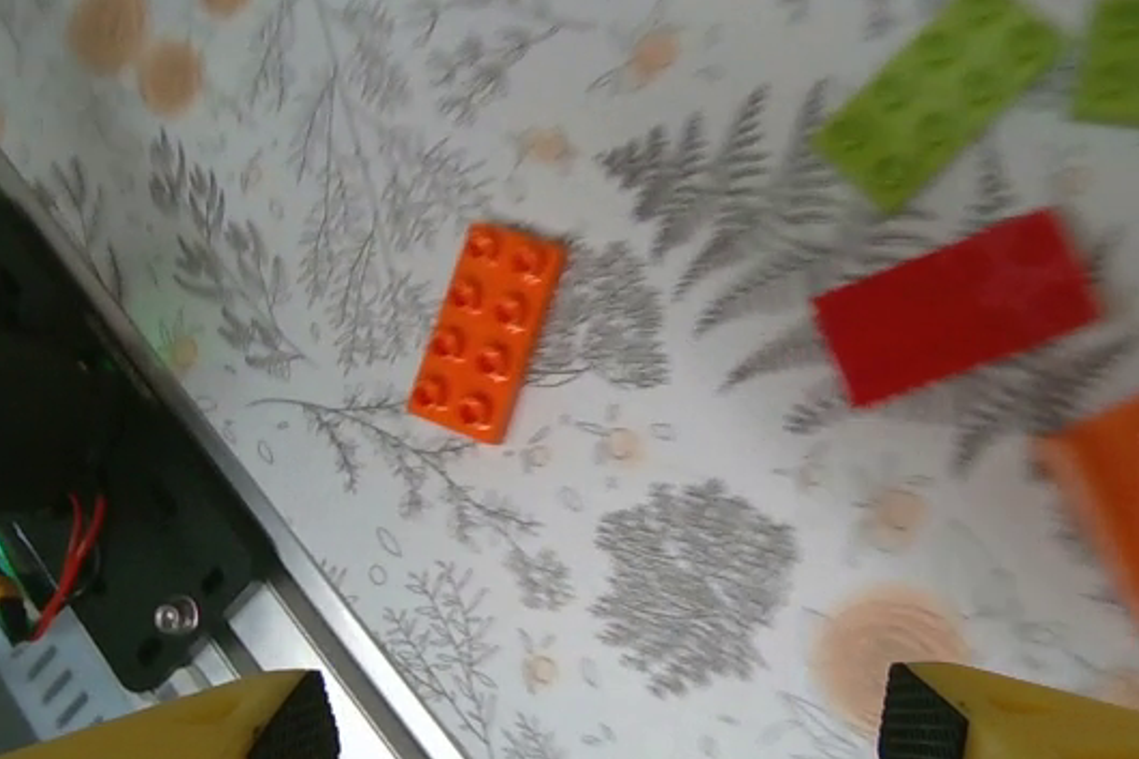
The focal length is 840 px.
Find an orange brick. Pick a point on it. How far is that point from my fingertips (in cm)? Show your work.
Where the fingertips would meet: at (610, 706), depth ~ 9.3 cm
Orange brick: at (488, 327), depth ~ 25.6 cm
Ahead = object depth - fingertip depth = 25.6 - 9.3 = 16.3 cm
Right of the fingertips ~ -3.5 cm
Down from the fingertips ~ -5.3 cm
Distance = sqrt(ahead**2 + right**2 + down**2) = sqrt(16.3**2 + (-3.5)**2 + (-5.3)**2) = 17.5 cm
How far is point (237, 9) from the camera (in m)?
0.31
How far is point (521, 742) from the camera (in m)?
0.25
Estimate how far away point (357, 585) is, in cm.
27.2
